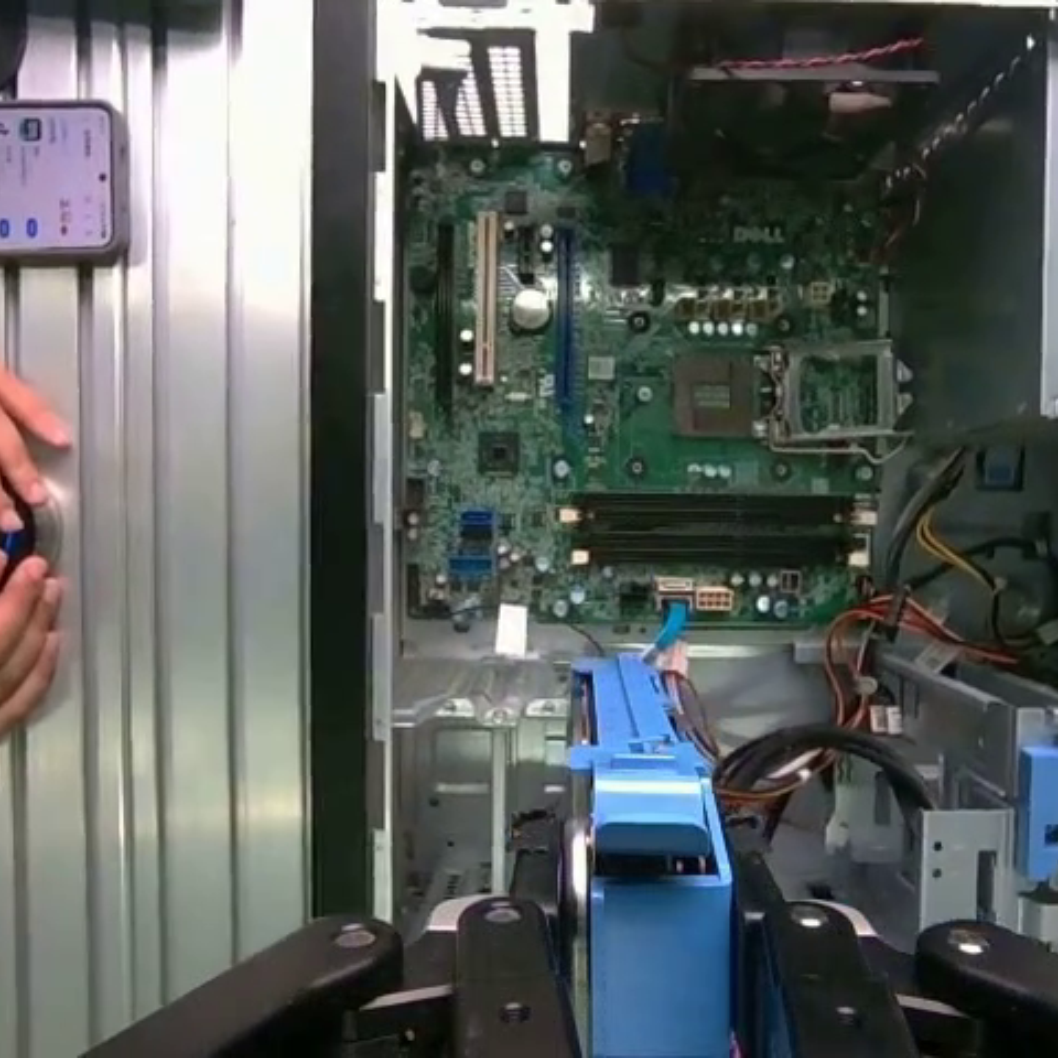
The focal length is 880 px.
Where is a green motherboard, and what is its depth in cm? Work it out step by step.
Location: (651, 408)
Edges: (644, 619), (651, 198)
Size in the image = √((651 − 644)² + (619 − 198)²) = 421 px
Actual size ≈ 21.6 cm
Distance = focal length × actual size / size in the image = 880 × 21.6 / 421 = 45.1 cm
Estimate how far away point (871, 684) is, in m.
0.422
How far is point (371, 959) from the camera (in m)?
0.102
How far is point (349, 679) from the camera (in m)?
0.296
